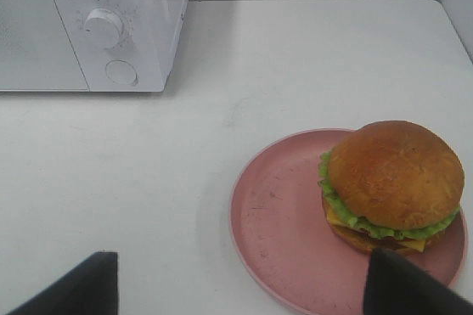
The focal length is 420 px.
gripper axis vs the burger at (392, 188): inside 2 inches? Return a boolean.
false
Compute the distance from the fingertips to the round pink plate at (284, 229). Round it.
approx. 11 inches
Give the along-axis distance from the fingertip plane to the burger at (392, 188). Round it.
approx. 8 inches
